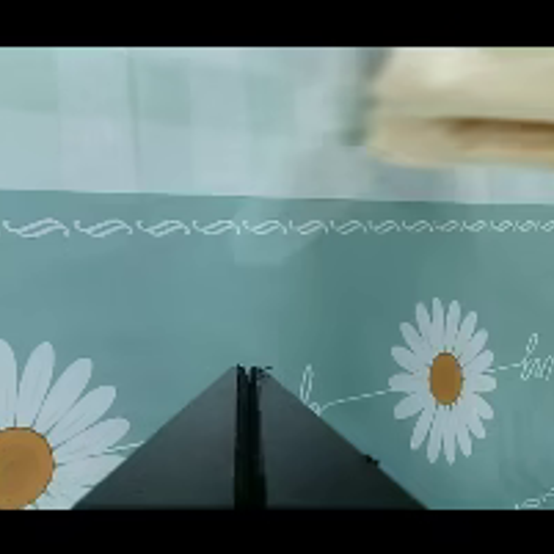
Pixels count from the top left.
Depth to pixel (538,434), please. Answer: Roughly 54.7 cm.
Need to know the nearer one: pixel (130,243) or pixel (373,299). Answer: Pixel (130,243) is the nearer one.
Estimate the camera's range to pixel (70,445). Answer: 31.9 cm from the camera.
What's the z-distance of pixel (34,106) from the camera? Answer: I'd estimate 32.4 cm.
Would you say pixel (172,310) lies more than 76 cm from where the camera is? (yes/no) Answer: no
Where along the depth axis is pixel (516,257), counting from the camera? Answer: 55.2 cm.
